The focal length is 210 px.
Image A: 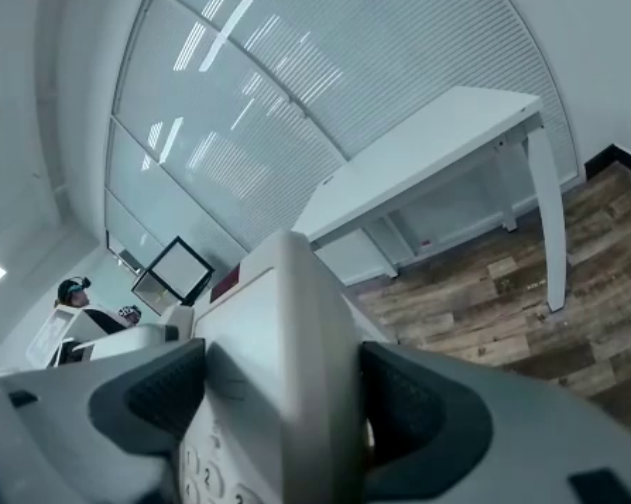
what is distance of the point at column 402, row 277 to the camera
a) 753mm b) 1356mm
b)
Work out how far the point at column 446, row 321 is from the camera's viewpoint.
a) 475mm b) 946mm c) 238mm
b)
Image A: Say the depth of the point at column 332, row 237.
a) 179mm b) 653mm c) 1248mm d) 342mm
b)
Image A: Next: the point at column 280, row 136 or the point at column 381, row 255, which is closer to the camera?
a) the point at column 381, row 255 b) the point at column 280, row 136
b)
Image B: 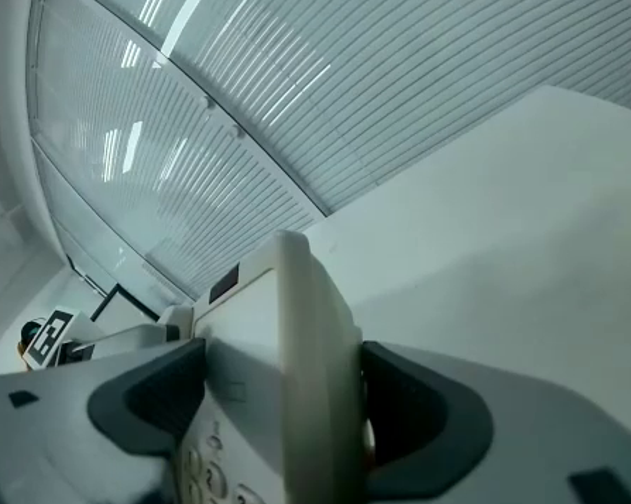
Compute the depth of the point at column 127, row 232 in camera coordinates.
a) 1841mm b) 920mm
b)
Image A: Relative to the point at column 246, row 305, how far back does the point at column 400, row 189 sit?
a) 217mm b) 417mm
b)
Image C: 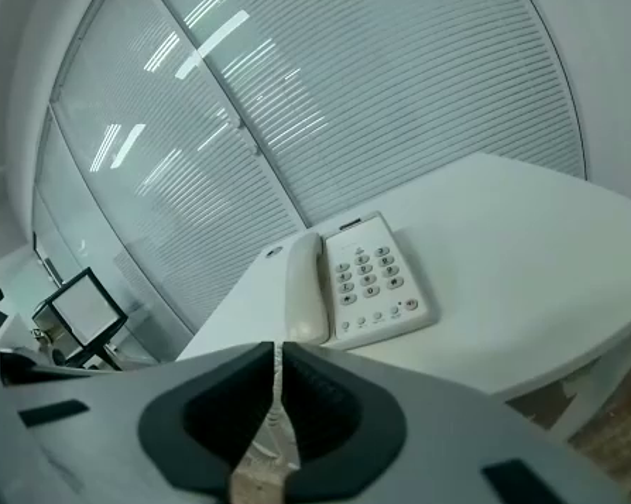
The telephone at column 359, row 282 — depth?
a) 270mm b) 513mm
a)
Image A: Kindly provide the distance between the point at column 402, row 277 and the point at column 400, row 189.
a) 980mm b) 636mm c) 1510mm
a)
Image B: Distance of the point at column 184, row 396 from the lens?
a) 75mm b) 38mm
a)
